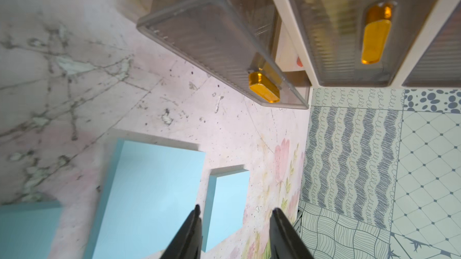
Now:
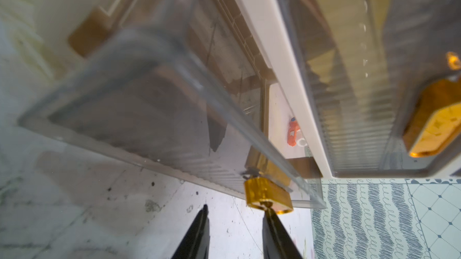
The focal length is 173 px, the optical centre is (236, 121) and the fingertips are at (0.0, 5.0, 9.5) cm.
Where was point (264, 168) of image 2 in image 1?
[262, 66]
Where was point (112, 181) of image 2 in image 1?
[171, 65]
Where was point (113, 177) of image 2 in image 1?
[171, 63]
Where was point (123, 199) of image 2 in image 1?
[177, 78]
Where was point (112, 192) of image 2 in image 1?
[172, 72]
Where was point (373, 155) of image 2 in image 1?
[346, 65]
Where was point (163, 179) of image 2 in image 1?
[197, 70]
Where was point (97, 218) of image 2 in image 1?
[167, 84]
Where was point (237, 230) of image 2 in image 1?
[244, 118]
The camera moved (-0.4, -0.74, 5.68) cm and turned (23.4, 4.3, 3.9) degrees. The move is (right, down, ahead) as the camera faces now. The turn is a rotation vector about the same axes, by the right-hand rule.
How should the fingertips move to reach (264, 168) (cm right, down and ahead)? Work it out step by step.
Same point in image 1: (262, 66)
Lens distortion: small, but non-square pixels can throw off triangulation
Depth by eye ≈ 9.6 cm
Right of the camera ≈ 1.6 cm
Down from the camera ≈ 2.4 cm
Offset = (right, down, depth) − fingertips = (1.6, 2.4, 9.6) − (0.0, 5.0, 9.5) = (1.6, -2.6, 0.1) cm
Is that point where the fingertips would close? no
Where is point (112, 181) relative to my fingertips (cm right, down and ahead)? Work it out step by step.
Same point in image 1: (171, 65)
Lens distortion: small
With the camera's turn undone = (171, 65) rotated by (-23.4, -4.3, -3.9) degrees = (157, 142)
Shift in x = 157 − 112 = 45 px
Pixels from centre = 157 − 236 = -79 px
Depth = (focal length × move right − pixels from centre × move ahead) / shift = (173 × (-0.4) − (-79) × 5.68) / 45 = (-69.2 − (-448.72)) / 45 = 379.52 / 45 = 8.4 cm
Right of the camera ≈ -6.1 cm
Down from the camera ≈ 2.7 cm
Offset = (right, down, depth) − fingertips = (-6.1, 2.7, 8.4) − (0.0, 5.0, 9.5) = (-6.1, -2.3, -1.1) cm
Is that point where the fingertips would close? no
